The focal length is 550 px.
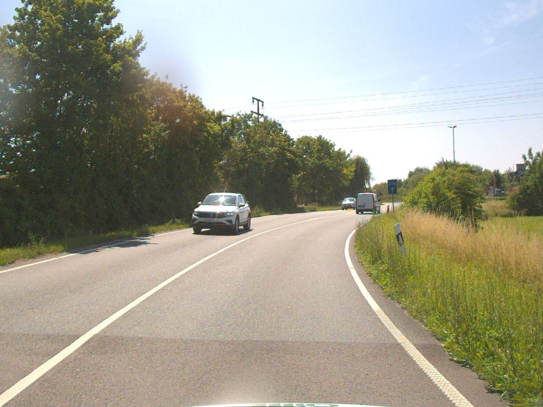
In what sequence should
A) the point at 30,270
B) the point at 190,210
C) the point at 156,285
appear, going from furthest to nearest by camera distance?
the point at 190,210 → the point at 30,270 → the point at 156,285

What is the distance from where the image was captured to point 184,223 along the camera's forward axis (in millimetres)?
25947

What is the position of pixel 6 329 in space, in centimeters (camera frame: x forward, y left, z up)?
(628, 305, -138)

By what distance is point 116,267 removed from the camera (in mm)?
12037

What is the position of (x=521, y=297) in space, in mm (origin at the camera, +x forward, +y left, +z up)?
(5896, -2678, -964)

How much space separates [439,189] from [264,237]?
1007 centimetres

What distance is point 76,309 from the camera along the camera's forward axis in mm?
7501

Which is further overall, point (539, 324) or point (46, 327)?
point (46, 327)

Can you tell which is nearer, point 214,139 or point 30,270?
point 30,270

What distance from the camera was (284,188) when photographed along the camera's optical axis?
191 feet

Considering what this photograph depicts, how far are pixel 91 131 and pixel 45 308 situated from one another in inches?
591

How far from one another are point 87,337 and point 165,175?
2345 centimetres

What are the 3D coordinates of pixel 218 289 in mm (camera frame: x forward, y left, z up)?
(9404, 905, -1404)

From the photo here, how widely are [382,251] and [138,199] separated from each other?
1702 centimetres

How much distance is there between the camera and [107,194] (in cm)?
2309

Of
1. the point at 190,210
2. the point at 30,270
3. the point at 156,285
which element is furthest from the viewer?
the point at 190,210

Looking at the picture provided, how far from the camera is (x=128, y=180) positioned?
25223 mm

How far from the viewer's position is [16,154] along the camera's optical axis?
17.5 m

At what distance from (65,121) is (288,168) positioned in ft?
122

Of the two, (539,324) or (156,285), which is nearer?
(539,324)

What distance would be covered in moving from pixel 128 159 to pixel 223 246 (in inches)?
382

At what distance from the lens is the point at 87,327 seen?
6.46 metres

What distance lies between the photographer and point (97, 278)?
10263 mm
